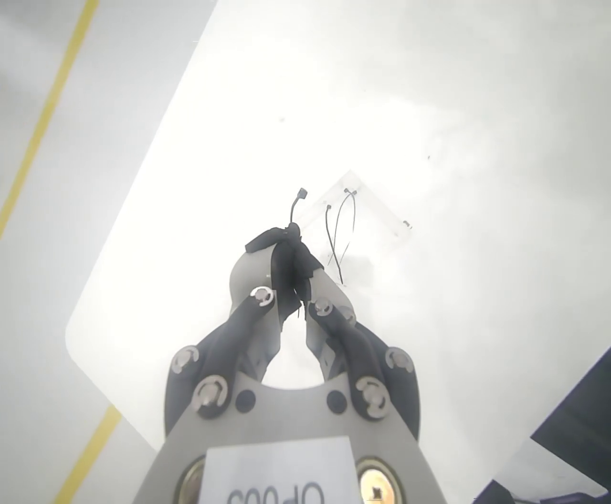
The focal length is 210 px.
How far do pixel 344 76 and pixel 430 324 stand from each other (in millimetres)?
316

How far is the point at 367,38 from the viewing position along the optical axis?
0.261 metres

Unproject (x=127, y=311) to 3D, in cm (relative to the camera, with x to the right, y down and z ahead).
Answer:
(-28.1, 10.4, 35.9)

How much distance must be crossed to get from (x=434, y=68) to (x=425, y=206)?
15.8 centimetres

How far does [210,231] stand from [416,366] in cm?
31.7

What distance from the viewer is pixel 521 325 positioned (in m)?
0.217

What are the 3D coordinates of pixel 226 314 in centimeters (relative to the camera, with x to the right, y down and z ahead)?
(-9.8, 9.3, 30.6)

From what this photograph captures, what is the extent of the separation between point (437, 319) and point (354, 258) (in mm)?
110

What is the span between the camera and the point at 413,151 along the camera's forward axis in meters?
0.246

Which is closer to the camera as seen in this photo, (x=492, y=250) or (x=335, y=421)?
(x=335, y=421)

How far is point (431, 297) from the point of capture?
0.779 feet

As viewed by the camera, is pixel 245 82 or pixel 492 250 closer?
pixel 492 250

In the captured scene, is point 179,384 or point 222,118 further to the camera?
point 222,118

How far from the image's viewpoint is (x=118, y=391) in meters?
0.360

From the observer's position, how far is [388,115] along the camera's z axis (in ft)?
0.832

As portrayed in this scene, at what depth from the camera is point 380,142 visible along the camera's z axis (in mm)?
255

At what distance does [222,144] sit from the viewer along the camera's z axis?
0.313 meters

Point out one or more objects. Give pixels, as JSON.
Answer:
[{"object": "clear packet", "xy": [377, 205]}, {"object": "zip tie", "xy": [294, 210]}]
